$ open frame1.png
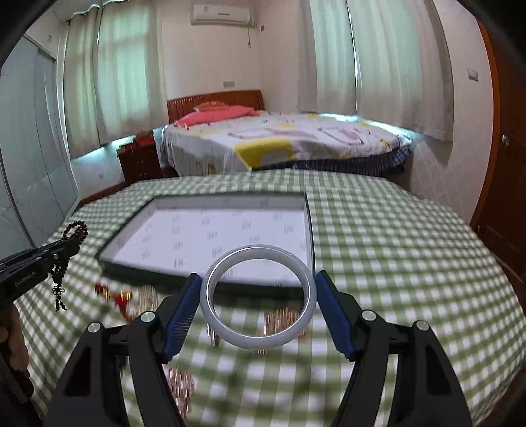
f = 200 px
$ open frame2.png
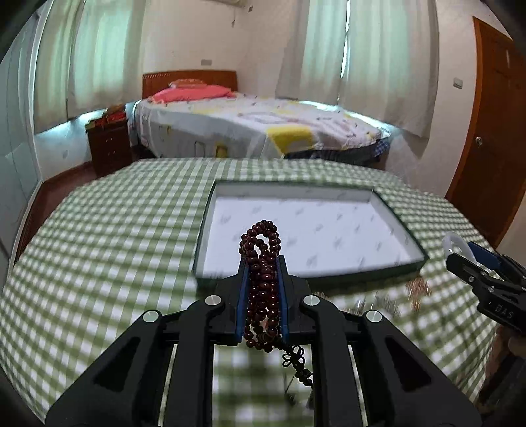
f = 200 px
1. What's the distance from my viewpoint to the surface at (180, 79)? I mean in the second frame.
1956 mm
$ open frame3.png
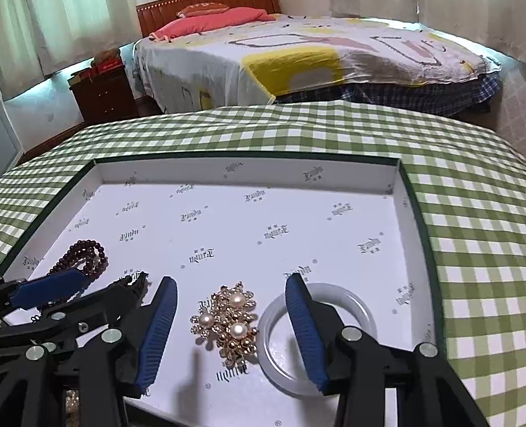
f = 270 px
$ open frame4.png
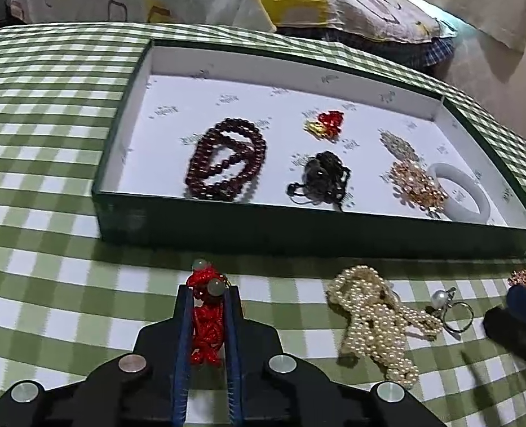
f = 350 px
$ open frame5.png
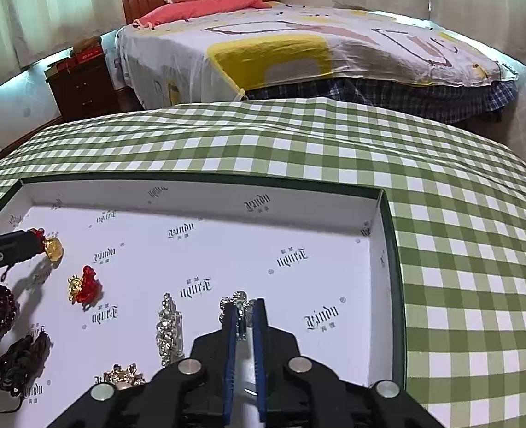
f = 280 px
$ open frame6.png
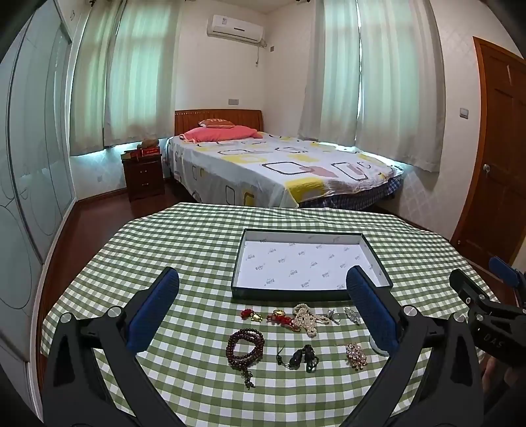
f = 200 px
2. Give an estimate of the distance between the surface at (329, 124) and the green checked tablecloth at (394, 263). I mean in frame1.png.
1219 mm
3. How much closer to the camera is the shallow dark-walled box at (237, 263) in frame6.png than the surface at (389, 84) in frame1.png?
594 mm
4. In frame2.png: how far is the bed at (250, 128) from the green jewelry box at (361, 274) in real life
560 mm
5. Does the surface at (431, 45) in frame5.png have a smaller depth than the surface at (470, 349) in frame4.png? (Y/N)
N
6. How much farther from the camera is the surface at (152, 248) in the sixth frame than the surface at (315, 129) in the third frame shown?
171 mm
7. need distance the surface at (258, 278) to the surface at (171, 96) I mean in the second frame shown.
2157 mm
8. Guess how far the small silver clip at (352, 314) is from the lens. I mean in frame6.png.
322 mm
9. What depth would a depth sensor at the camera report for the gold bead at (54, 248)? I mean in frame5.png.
170 mm
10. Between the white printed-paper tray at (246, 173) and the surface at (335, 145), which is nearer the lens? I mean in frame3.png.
the white printed-paper tray at (246, 173)
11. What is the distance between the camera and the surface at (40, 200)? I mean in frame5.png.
226 mm
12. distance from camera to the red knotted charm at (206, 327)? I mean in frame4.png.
110 mm
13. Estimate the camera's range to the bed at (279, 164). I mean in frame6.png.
1061 mm
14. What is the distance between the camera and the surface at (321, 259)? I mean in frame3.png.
188 mm
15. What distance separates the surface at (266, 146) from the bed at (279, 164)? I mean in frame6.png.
748 mm
